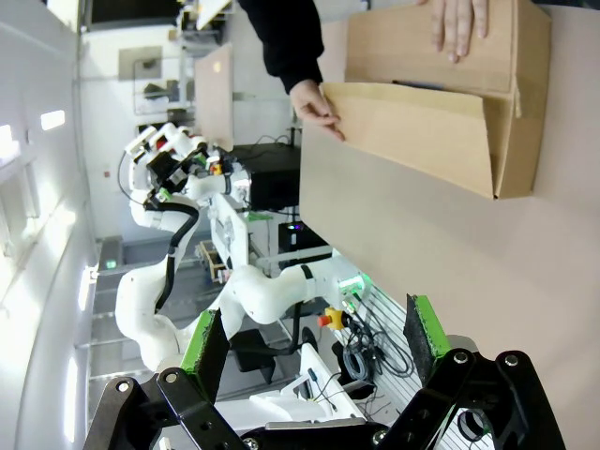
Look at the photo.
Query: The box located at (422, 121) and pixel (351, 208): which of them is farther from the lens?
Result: pixel (351, 208)
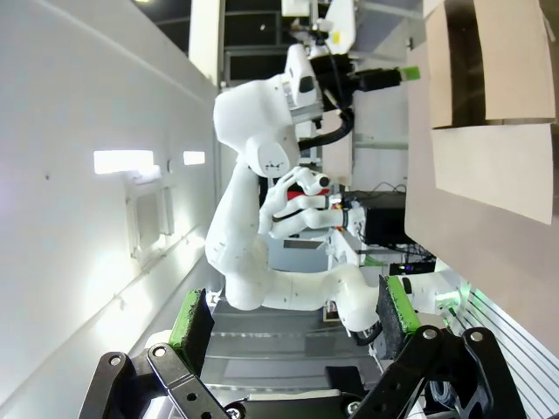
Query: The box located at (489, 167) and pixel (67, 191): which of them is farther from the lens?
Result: pixel (67, 191)
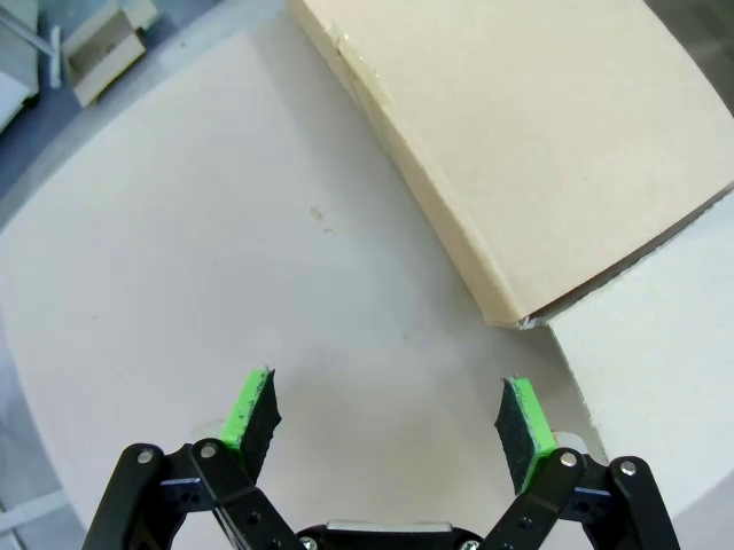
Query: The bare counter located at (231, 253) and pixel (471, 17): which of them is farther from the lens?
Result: the bare counter located at (231, 253)
